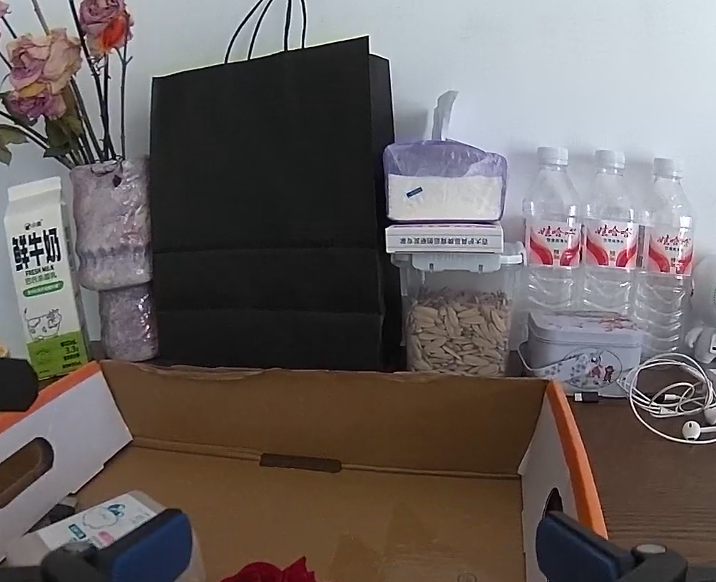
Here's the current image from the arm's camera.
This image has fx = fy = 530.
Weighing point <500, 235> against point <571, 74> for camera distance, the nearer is point <500, 235>.
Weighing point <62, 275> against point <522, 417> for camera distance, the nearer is point <522, 417>.
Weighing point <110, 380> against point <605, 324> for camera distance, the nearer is point <110, 380>.
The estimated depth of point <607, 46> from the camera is 49.8 cm.
